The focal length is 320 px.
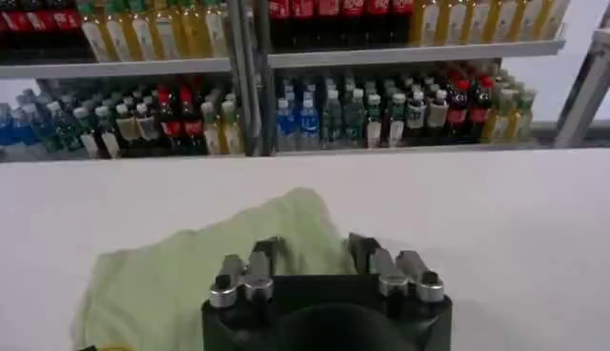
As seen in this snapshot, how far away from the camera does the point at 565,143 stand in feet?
2.935
